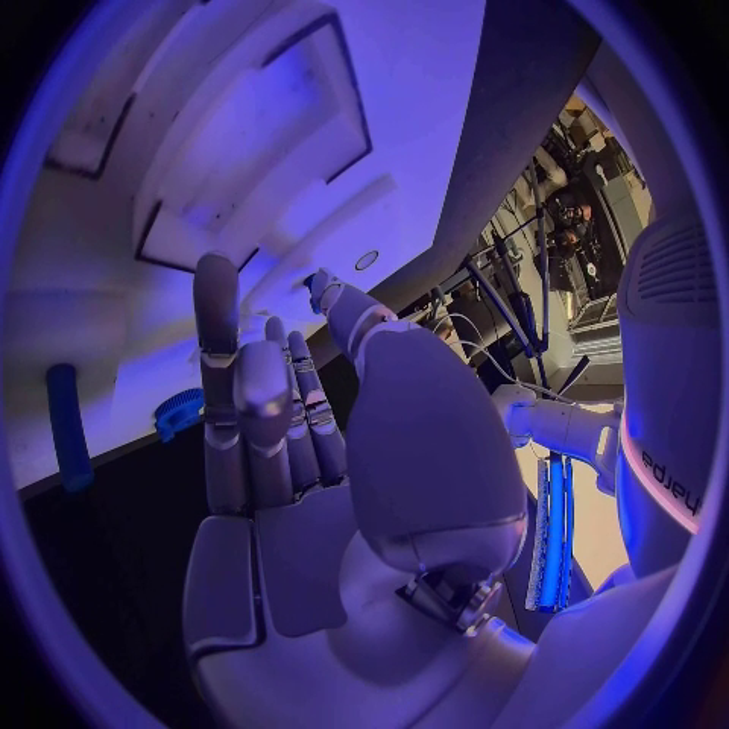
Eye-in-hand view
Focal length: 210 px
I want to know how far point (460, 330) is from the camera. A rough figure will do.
55 in
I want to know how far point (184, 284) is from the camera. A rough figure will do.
3 in
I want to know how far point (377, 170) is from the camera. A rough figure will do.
3 in
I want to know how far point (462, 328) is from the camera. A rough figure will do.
55 in
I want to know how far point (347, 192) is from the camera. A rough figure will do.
3 in
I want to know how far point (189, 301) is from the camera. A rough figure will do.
3 in
